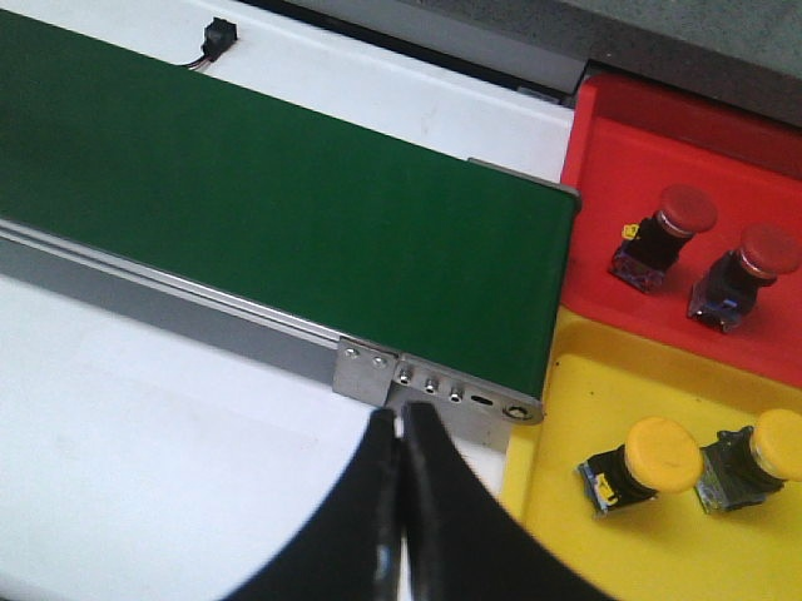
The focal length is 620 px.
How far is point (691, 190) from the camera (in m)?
0.398
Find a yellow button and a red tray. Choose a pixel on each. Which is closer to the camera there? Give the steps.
Yellow button: at (661, 453), depth ≈ 29.8 cm
Red tray: at (644, 138), depth ≈ 53.6 cm
Compare the depths: 29.8 < 53.6
Closer: yellow button
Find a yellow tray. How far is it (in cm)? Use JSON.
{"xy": [661, 550], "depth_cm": 34.8}
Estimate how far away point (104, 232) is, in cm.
33.7
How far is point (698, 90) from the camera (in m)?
0.492
